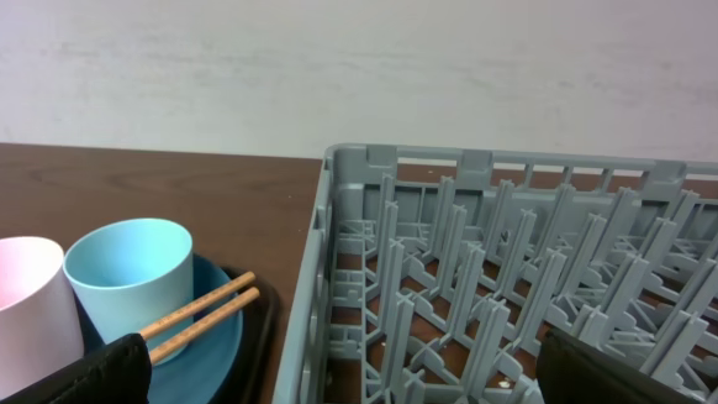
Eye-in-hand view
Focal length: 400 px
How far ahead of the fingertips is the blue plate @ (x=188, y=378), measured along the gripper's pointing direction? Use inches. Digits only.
5.2
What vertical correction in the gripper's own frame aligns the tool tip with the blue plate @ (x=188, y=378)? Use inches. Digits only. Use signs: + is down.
+5.6
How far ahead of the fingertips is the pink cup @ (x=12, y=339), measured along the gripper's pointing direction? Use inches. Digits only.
4.0
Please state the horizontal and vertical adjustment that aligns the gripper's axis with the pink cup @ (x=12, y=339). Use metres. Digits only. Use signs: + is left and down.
(+0.180, +0.081)
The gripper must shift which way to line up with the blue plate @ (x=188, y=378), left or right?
left
